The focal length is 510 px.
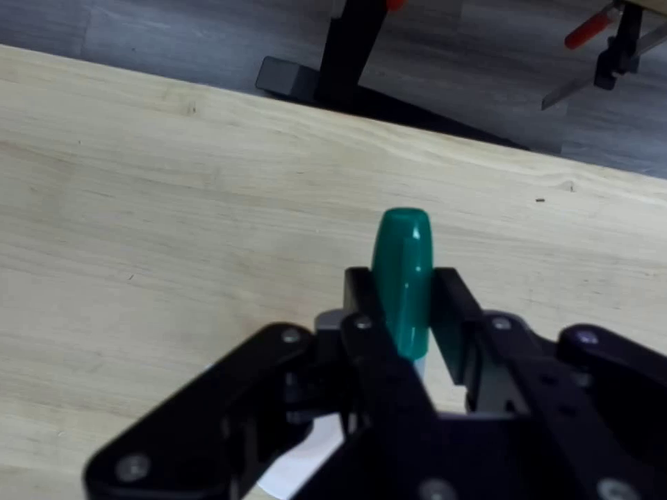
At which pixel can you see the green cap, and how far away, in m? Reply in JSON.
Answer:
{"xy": [404, 271], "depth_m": 0.168}

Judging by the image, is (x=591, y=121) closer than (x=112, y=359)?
No

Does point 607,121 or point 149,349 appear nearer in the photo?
point 149,349

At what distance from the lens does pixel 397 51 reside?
128.3cm

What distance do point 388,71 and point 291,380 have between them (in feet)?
4.146

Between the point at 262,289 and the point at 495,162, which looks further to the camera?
the point at 495,162

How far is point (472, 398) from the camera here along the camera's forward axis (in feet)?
0.439

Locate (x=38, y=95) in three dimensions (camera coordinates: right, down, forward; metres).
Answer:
(-0.205, -0.108, 0.347)

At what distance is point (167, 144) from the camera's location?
35.6cm

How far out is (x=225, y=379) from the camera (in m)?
0.103

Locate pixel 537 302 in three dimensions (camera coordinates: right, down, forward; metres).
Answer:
(0.149, 0.039, 0.382)

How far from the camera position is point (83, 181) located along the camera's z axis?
1.140 ft

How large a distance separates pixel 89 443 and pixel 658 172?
143.8 centimetres

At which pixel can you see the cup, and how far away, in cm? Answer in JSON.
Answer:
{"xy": [304, 458], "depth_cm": 33.0}

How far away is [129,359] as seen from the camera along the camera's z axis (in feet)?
1.132

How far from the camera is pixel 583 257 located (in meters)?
0.388

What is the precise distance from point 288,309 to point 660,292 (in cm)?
27.9

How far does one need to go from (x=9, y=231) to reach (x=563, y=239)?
39.6 centimetres

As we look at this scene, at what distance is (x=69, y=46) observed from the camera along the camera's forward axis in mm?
1182
